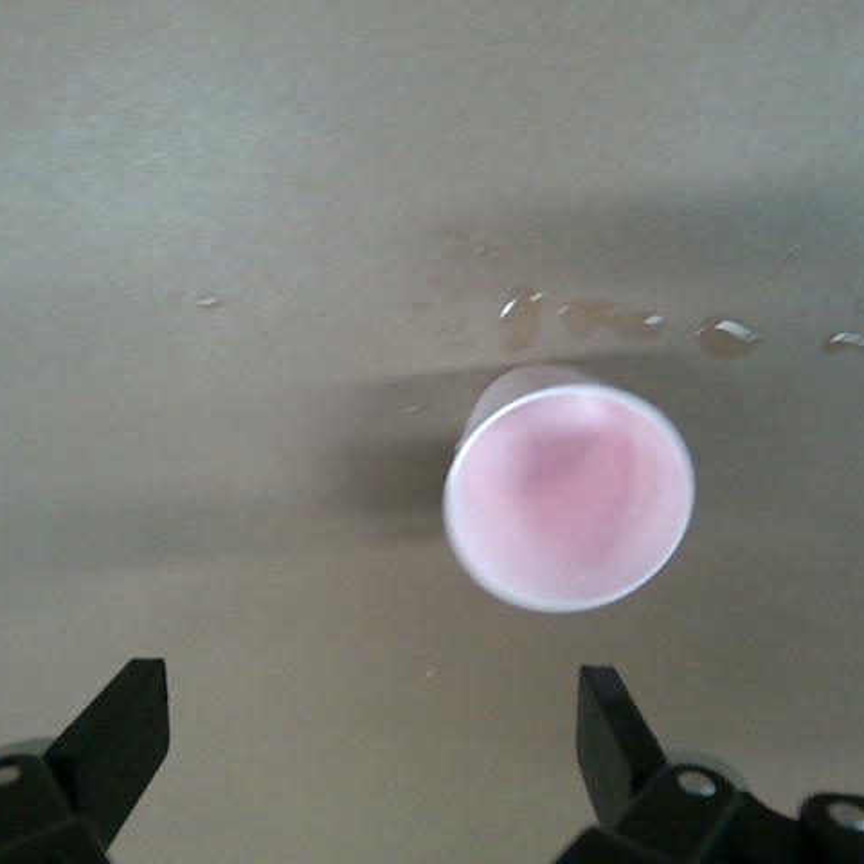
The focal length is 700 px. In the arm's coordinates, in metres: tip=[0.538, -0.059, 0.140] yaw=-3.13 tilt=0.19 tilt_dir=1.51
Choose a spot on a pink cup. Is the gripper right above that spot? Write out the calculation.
Pink cup: at (569, 486)
Where the gripper would land: (398, 486)
Gap right in the picture ≈ 0.074 m
Gap up in the picture ≈ 0.003 m
Picture right, in the arm's axes = (cos(yaw), sin(yaw)) = (cos(-3.13), sin(-3.13)) = (-1.000, -0.012)
Picture up, in the arm's axes = (-sin(yaw), cos(yaw)) = (0.012, -1.000)
Move = gap right × picture right + gap up × picture up = 0.074 × (-1.000, -0.012) + 0.003 × (0.012, -1.000) = (-0.074, -0.004) m
New position = tip + move = (0.538, -0.059) + (-0.074, -0.004) = (0.464, -0.063) m
Length of the move = √((-0.074)² + (-0.004)²) = 0.074 m
Lined up (within 0.02 m)? 0.074 ≥ 0.02, so no
